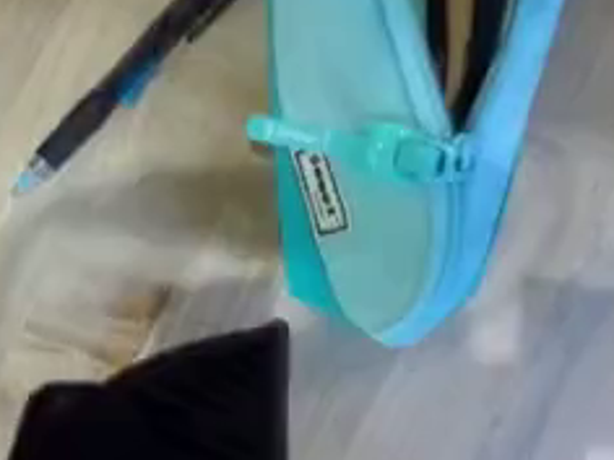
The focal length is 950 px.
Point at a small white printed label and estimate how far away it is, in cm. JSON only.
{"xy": [331, 222], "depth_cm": 33.5}
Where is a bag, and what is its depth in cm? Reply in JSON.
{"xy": [394, 178], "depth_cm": 30.2}
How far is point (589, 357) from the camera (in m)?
0.381
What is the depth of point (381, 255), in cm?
32.2
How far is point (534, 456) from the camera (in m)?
0.381
